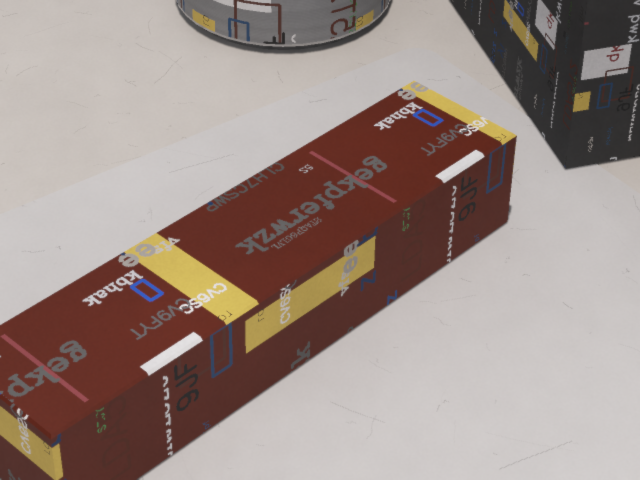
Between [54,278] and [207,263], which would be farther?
[54,278]

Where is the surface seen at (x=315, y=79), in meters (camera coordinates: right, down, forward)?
(-0.002, -0.059, 0.606)

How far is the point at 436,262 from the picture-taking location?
0.519 m

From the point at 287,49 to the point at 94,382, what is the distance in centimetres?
22.3

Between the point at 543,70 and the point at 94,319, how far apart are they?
19.8cm

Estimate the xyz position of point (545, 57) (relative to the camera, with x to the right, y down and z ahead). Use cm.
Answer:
(7.7, -6.2, 56.4)

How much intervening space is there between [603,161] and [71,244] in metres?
0.182

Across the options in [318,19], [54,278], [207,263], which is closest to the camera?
[207,263]

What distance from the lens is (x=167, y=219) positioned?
54.1cm

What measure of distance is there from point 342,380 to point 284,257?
42mm

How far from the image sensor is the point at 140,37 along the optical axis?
62.7 centimetres

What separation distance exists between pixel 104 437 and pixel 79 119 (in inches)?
7.13

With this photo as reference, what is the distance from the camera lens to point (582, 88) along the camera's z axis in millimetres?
545

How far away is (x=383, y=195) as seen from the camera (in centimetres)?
49.4

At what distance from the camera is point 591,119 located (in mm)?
554

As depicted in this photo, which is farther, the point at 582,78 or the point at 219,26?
the point at 219,26

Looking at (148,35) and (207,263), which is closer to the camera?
(207,263)

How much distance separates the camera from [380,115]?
52.6 centimetres

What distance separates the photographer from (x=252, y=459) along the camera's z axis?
46.0 centimetres

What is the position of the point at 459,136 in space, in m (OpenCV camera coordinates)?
(0.043, -0.032, 0.518)

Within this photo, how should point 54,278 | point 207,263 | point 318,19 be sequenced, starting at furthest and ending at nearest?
point 318,19, point 54,278, point 207,263

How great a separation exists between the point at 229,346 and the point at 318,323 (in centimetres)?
3.8

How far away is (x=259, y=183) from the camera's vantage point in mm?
498
